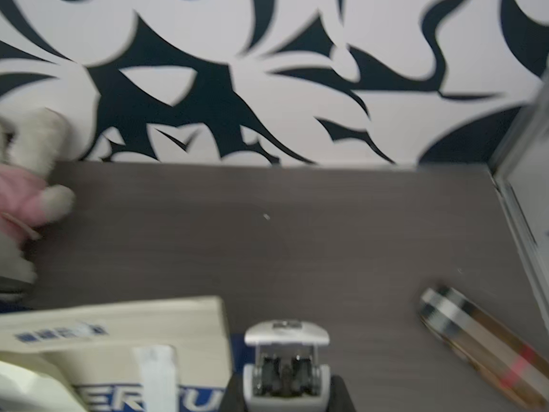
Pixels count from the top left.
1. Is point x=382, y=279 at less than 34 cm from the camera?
No.
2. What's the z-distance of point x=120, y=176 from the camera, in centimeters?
64.4 cm.
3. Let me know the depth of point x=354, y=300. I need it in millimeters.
450 mm.
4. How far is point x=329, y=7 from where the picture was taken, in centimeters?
41.4 cm.
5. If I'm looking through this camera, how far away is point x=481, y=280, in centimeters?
44.9 cm.
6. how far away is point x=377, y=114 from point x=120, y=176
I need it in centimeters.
49.0 cm.
